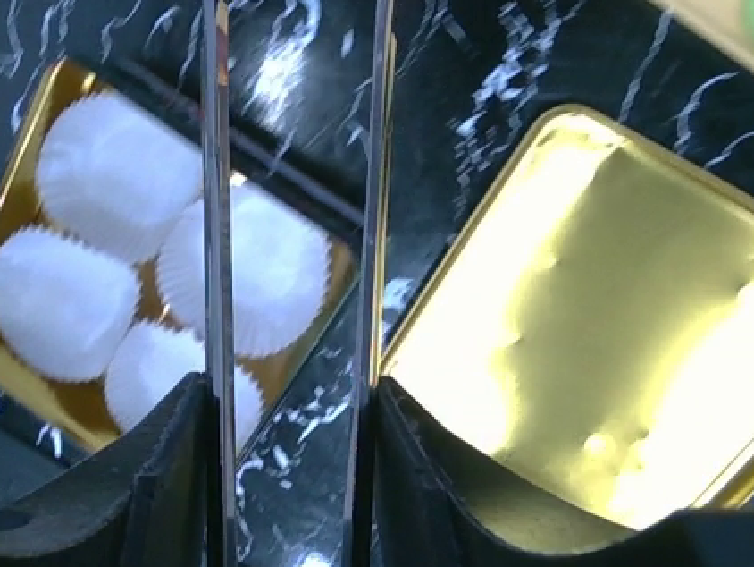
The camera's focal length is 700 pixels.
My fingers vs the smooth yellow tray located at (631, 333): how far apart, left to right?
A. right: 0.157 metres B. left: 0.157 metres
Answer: A
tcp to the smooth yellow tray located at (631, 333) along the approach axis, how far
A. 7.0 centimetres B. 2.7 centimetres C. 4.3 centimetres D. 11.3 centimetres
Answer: D
